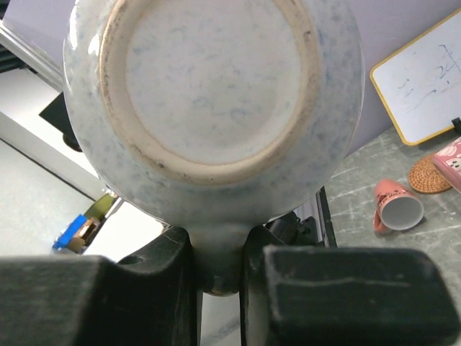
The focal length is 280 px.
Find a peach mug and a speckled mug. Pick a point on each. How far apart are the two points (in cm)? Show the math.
Peach mug: at (399, 212), depth ~ 48.4 cm
Speckled mug: at (215, 109), depth ~ 7.8 cm
Gap in the image plane ~ 30.0 cm
Depth gap = 48.4 - 7.8 = 40.6 cm
Total distance = sqrt(gap in the image plane**2 + depth gap**2) = sqrt(30.0**2 + 40.6**2) = 50.5 cm
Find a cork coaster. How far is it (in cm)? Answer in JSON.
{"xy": [425, 178], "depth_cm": 52.7}
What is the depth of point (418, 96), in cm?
57.8
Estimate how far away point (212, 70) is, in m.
0.075
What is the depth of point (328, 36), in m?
0.080
